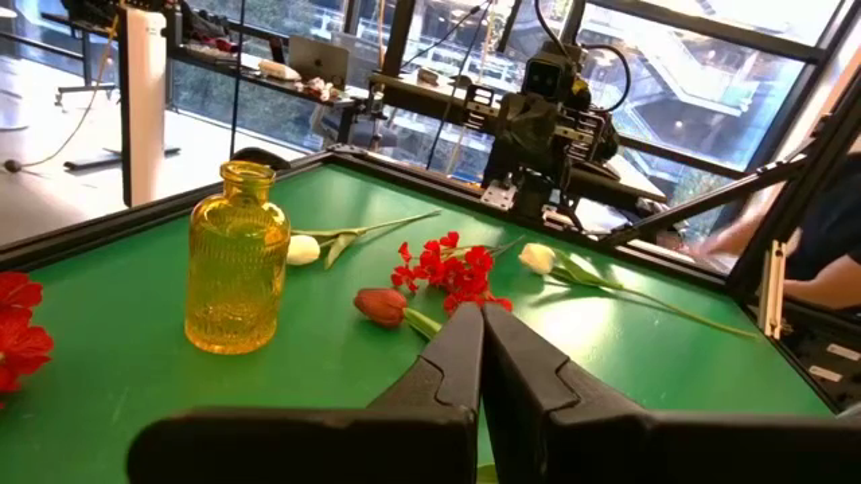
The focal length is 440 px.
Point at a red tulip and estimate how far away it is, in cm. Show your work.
Pixel: (381, 303)
Endpoints: (361, 290), (403, 317)
Size in the image = sqrt((403 - 361)^2 + (317 - 290)^2) = 50 px
Physical size ≈ 4.5 cm
Depth = focal length * physical size / size in the image = 440 * 4.5 / 50 = 39.6 cm
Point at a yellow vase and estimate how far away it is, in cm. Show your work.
Pixel: (240, 226)
Endpoints: (233, 352), (244, 161)
Size in the image = sqrt((244 - 233)^2 + (352 - 161)^2) = 191 px
Physical size ≈ 13.4 cm
Depth = focal length * physical size / size in the image = 440 * 13.4 / 191 = 30.9 cm
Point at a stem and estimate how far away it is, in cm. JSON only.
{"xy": [677, 309], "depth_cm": 61.0}
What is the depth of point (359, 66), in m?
2.41
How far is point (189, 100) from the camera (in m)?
3.42
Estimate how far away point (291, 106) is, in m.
2.98
